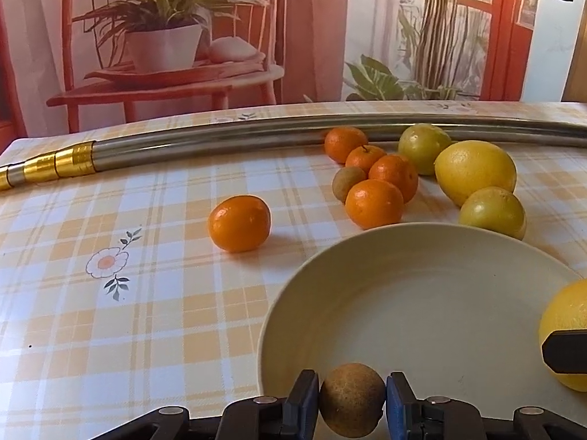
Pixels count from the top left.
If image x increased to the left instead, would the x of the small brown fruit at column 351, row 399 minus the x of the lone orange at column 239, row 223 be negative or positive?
negative
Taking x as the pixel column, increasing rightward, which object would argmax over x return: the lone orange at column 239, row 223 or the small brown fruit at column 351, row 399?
the small brown fruit
